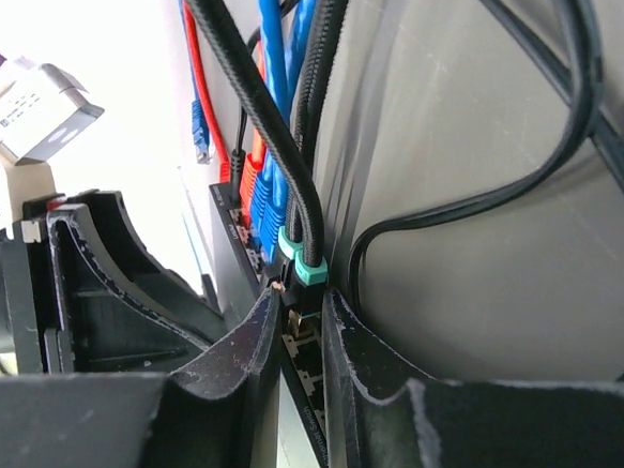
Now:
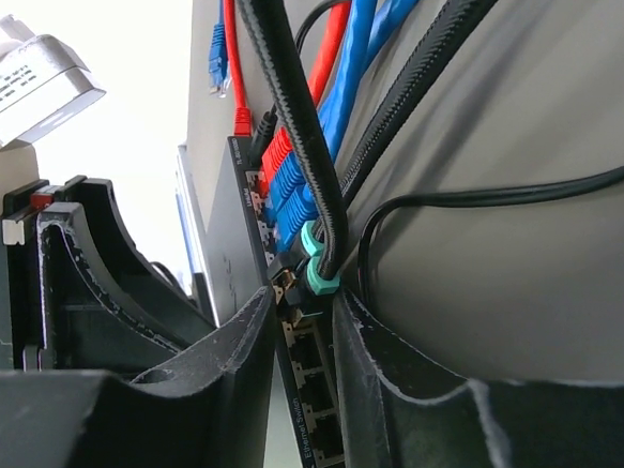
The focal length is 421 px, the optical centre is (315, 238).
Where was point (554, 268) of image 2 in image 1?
[339, 207]
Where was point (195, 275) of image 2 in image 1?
[203, 276]
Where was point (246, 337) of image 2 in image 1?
on the gripper
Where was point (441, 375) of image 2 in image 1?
on the gripper
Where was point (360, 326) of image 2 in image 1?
on the gripper
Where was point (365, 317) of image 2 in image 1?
on the gripper
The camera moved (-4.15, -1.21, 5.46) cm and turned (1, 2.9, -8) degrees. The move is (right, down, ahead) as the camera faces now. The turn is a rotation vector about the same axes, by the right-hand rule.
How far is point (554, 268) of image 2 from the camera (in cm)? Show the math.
Match in image 1: (339, 207)
Lens distortion: small
Corrected for the turn = (339, 207) rotated by (-1, -2.9, 8) degrees = (321, 217)
Parallax in x = 321 - 554 = -233 px
Pixels from centre = 321 - 315 = 6 px
Depth = (focal length * move right - pixels from centre * move ahead) / parallax = (421 * (-4.15) - 6 * 5.46) / (-233) = (-1747.15 - 32.76) / (-233) = -1779.91 / (-233) = 7.6 cm
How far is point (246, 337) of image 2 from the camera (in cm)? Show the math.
Match in image 1: it moves with the camera, so can't triangulate
Depth ~ 9.5 cm
